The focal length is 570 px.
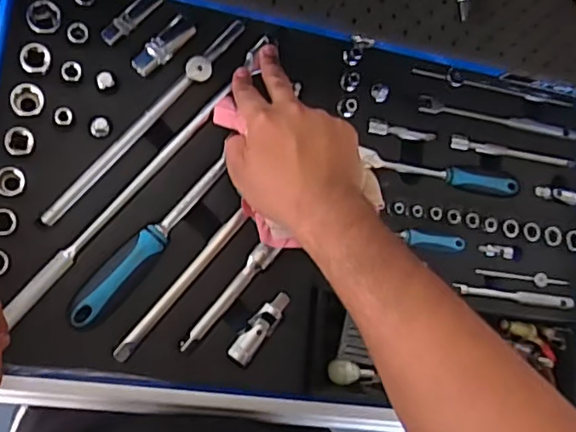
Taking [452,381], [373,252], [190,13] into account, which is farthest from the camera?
[190,13]

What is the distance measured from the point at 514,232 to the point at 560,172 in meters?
0.090

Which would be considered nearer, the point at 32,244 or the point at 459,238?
the point at 32,244

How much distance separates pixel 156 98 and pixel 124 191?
0.085m

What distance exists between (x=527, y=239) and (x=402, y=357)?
0.927ft

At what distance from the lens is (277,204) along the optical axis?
1.403 ft

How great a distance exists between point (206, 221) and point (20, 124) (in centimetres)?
17.3

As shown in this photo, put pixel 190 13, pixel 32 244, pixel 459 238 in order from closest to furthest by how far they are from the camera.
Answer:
pixel 32 244, pixel 190 13, pixel 459 238

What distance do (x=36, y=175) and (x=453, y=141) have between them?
0.393 m

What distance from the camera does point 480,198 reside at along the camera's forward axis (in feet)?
1.902

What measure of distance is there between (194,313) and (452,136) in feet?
0.997

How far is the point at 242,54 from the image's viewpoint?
0.511 meters

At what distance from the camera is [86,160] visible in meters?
0.456

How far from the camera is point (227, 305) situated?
49.0 centimetres

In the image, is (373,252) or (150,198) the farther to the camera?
(150,198)

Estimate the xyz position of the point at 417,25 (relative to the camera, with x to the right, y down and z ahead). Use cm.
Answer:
(10.3, -15.5, 47.8)

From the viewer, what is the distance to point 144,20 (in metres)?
0.481

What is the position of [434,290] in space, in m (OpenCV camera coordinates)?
(0.089, 0.046, 0.379)

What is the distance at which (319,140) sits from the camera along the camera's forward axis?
435mm

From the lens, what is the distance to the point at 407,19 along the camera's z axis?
0.476 meters

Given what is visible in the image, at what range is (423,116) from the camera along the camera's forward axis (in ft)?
1.896

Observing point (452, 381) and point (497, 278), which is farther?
point (497, 278)

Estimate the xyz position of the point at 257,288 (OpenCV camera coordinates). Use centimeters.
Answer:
(-2.8, 6.2, 50.1)
